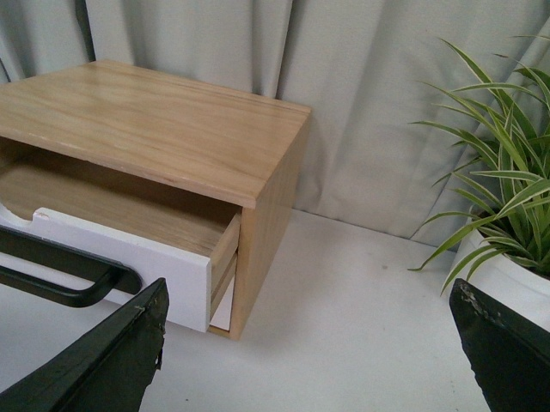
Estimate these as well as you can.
Input: From where the camera stands, is the drawer near x=130, y=249 or pixel x=337, y=384 closer? Answer in a sentence.
Output: Checking the drawer near x=130, y=249 against pixel x=337, y=384, the one with less depth is the drawer near x=130, y=249.
Input: Need the farther of pixel x=96, y=386 and pixel x=206, y=360 from the camera. Answer in a sentence.
Output: Comparing pixel x=96, y=386 with pixel x=206, y=360, the object at greater depth is pixel x=206, y=360.
Input: how far is it the drawer near x=130, y=249 to pixel x=463, y=160
Answer in a sentence.
Output: In the real scene, the drawer near x=130, y=249 and pixel x=463, y=160 are separated by 45.5 centimeters, point to point.
Input: Could you estimate how far pixel x=154, y=70 is from the camera? Answer in a sentence.
Output: The camera sees pixel x=154, y=70 at a depth of 53.7 centimeters.
Input: What's the 3D distance pixel x=96, y=386 to pixel x=149, y=109? Answer in a sentence.
Output: The distance from pixel x=96, y=386 to pixel x=149, y=109 is 39.2 centimeters.
Input: If I'm looking through this camera, how far away is pixel x=149, y=109? Answer in a sentence.
Output: Pixel x=149, y=109 lies at roughly 40.9 centimeters from the camera.
Input: How far is pixel x=463, y=160 from me, looking through this camera? Answer in a sentence.
Output: Pixel x=463, y=160 lies at roughly 48.6 centimeters from the camera.
